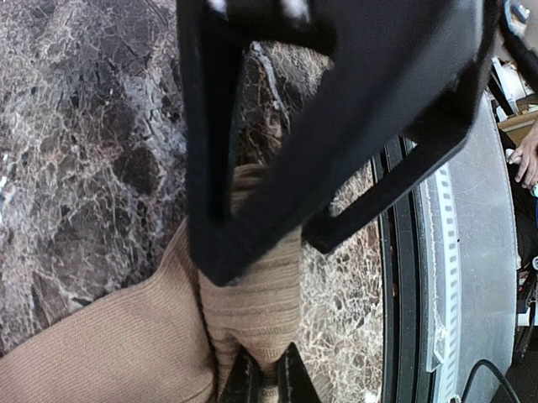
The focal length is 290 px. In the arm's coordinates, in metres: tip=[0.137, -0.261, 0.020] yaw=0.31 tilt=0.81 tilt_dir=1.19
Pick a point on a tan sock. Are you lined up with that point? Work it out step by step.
Tan sock: at (253, 315)
Spot straight below the gripper: (250, 346)
Error right in the picture ≈ -0.011 m
Error up in the picture ≈ 0.018 m
Picture right, in the arm's axes = (cos(yaw), sin(yaw)) = (cos(0.31), sin(0.31)) = (0.952, 0.305)
Picture up, in the arm's axes = (-sin(yaw), cos(yaw)) = (-0.305, 0.952)
Move = error right * picture right + error up * picture up = -0.011 * (0.952, 0.305) + 0.018 * (-0.305, 0.952) = (-0.016, 0.014) m
New position = tip + move = (0.137, -0.261) + (-0.016, 0.014) = (0.121, -0.247) m
Distance to move = sqrt((-0.016)^2 + 0.014^2) = 0.021 m
Lined up (within 0.02 m)? 0.021 >= 0.02, so no
